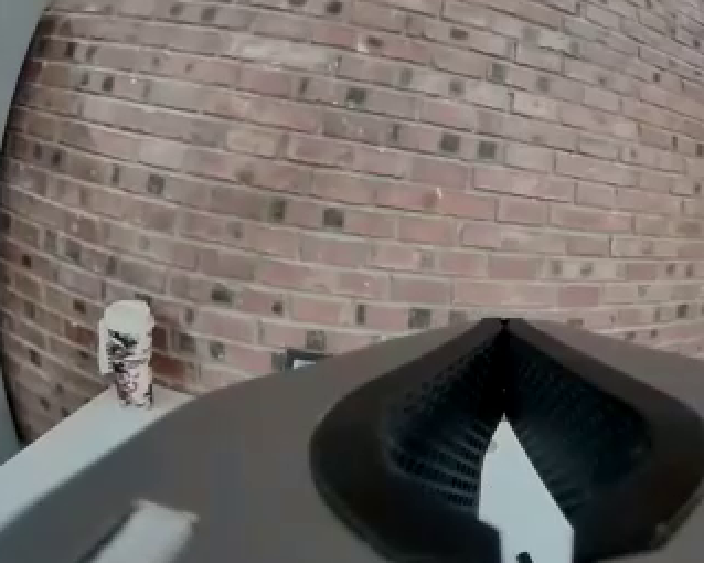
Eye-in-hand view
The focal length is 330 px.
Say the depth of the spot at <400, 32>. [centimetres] 52.3 cm
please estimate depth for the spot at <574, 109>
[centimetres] 52.0 cm
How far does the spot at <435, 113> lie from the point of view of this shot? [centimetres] 55.6 cm
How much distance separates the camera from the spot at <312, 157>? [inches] 23.5 in
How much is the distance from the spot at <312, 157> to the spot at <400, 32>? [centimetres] 29.5 cm
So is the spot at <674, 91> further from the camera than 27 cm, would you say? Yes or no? yes
